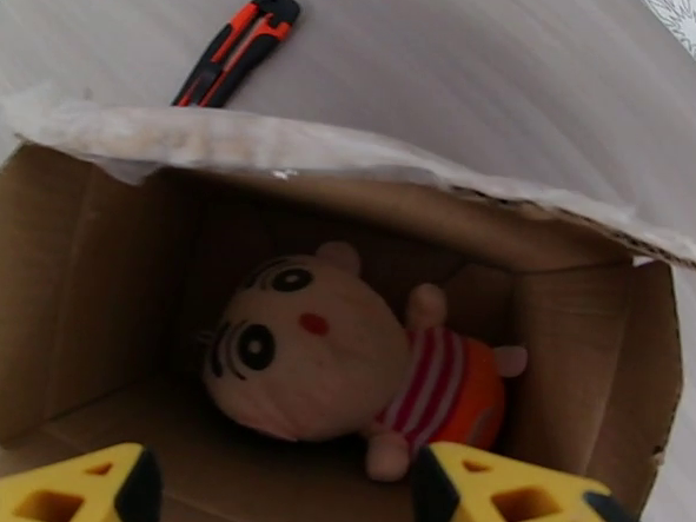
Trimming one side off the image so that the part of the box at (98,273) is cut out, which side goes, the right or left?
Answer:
left
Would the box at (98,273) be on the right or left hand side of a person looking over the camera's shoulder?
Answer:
left
